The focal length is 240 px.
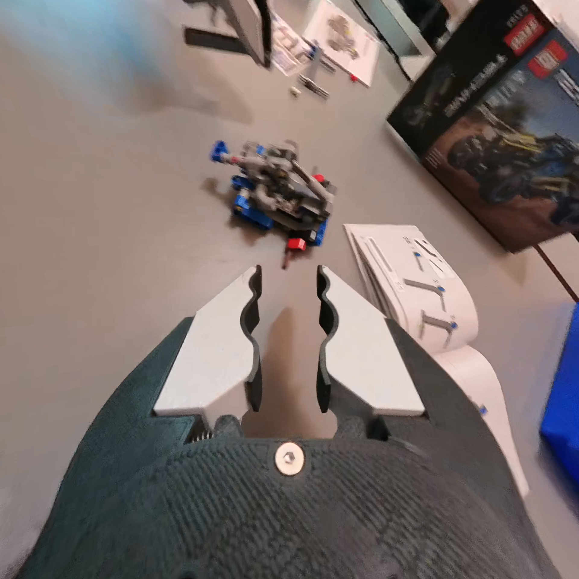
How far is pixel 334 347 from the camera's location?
0.080 m

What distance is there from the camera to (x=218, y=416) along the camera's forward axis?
0.211ft

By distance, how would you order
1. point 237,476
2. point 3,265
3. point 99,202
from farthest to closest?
point 99,202 → point 3,265 → point 237,476

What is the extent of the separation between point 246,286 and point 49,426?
11.4cm

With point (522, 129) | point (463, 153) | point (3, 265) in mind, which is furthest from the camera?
point (463, 153)

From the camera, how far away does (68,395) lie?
120mm

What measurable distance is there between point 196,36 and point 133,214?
0.136 meters

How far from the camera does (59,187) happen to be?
148mm

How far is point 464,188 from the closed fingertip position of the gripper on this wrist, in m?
0.306

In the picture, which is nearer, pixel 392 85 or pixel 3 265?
pixel 3 265

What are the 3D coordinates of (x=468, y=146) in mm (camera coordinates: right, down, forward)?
(212, -169, 287)

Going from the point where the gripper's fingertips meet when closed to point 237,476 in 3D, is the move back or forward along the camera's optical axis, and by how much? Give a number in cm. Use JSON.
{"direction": "back", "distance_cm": 10.6}

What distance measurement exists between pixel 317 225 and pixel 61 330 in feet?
0.562

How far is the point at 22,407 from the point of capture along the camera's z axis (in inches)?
4.43

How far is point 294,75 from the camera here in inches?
11.00

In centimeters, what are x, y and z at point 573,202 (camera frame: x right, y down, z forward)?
(31.4, -9.6, 26.9)

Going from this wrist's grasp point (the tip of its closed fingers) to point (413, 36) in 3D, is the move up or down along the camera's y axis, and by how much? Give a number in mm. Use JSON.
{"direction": "up", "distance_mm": 475}

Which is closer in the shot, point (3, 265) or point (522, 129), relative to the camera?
point (3, 265)

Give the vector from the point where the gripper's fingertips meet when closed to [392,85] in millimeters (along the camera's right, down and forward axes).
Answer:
(157, -296, 218)

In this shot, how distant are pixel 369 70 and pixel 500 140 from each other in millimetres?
209

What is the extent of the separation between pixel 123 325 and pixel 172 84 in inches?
8.13

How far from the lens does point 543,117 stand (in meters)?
0.240

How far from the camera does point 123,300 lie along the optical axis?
0.467 ft

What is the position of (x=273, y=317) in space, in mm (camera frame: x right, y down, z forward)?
(-11, 20, 176)

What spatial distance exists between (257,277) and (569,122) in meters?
0.343

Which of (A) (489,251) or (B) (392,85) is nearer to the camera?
(A) (489,251)

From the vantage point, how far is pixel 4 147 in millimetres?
143
